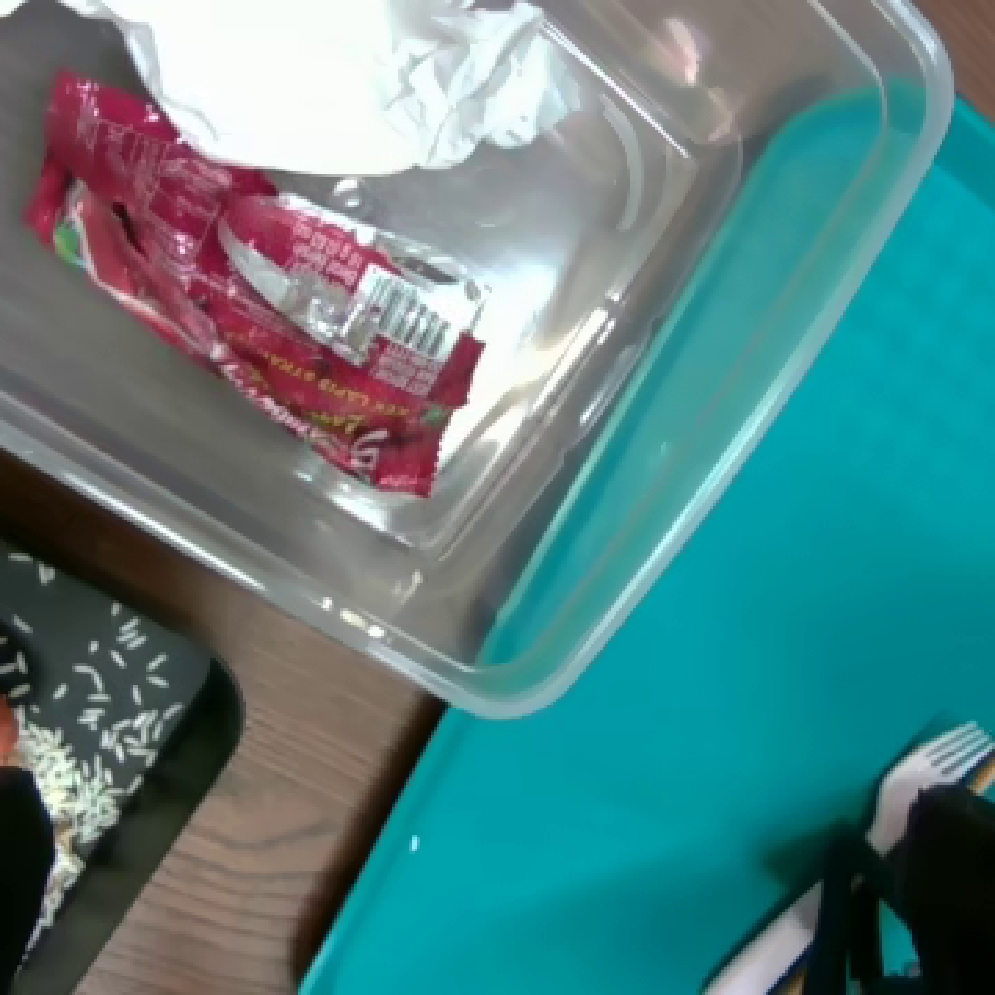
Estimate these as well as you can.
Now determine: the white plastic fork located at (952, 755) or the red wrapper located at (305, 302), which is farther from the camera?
The white plastic fork is further.

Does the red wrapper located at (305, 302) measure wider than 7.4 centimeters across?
No

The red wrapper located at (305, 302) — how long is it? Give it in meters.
It measures roughly 0.125 meters.

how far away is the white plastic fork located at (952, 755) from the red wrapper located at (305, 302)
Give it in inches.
That's roughly 12.4 inches.

